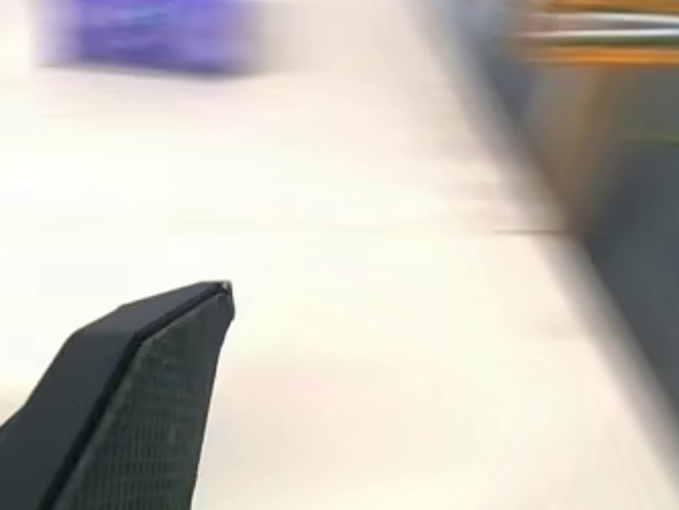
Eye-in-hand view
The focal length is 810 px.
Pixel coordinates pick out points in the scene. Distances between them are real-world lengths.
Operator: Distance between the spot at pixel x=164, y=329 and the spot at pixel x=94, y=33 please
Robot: Measured point to point, the spot at pixel x=164, y=329 and the spot at pixel x=94, y=33 are 19.4 in apart.
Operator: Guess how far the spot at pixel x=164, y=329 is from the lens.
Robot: Seen from the camera, the spot at pixel x=164, y=329 lies at a depth of 3.3 in.
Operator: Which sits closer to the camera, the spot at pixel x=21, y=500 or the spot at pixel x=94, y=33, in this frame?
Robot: Of the two, the spot at pixel x=21, y=500 and the spot at pixel x=94, y=33, the one nearest the camera is the spot at pixel x=21, y=500.
